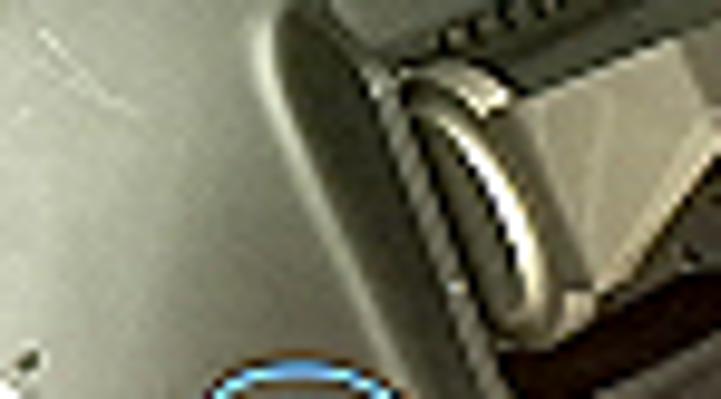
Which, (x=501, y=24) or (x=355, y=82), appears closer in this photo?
(x=355, y=82)

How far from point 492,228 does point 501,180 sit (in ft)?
0.081

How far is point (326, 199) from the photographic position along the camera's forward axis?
1.298 ft

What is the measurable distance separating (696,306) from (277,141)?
0.226m

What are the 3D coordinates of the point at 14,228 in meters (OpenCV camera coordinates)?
(-0.147, 0.013, 0.360)

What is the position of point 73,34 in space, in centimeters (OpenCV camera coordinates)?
(-12.7, -7.3, 37.0)

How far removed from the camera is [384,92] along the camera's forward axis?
1.191ft

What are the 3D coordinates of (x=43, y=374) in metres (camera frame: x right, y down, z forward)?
(-0.133, 0.073, 0.361)

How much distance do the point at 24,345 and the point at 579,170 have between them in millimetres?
233

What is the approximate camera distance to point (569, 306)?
34.9 cm

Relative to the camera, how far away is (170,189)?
0.380m

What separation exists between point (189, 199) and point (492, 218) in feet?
0.429

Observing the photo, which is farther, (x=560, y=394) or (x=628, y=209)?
(x=560, y=394)

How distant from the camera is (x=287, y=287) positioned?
1.290 ft

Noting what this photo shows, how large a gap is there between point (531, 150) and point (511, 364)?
0.149m

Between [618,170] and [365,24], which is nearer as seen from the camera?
[618,170]

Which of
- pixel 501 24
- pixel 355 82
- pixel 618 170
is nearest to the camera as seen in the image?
pixel 618 170

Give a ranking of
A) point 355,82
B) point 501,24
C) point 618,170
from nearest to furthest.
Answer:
point 618,170 < point 355,82 < point 501,24

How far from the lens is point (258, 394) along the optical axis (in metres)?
0.387

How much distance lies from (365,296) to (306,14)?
131 millimetres

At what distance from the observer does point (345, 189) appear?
1.288 feet

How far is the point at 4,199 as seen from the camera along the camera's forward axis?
14.15 inches

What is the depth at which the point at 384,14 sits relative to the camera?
1.451 ft
